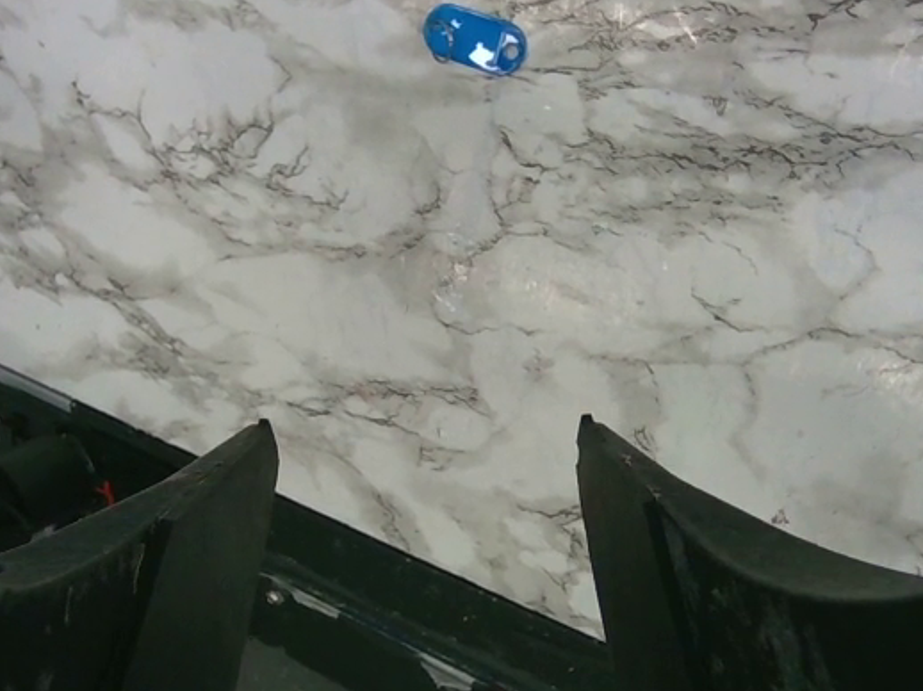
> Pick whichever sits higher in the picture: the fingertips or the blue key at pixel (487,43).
the blue key at pixel (487,43)
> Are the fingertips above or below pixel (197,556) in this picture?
above
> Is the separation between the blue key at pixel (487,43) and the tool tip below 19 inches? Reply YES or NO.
YES
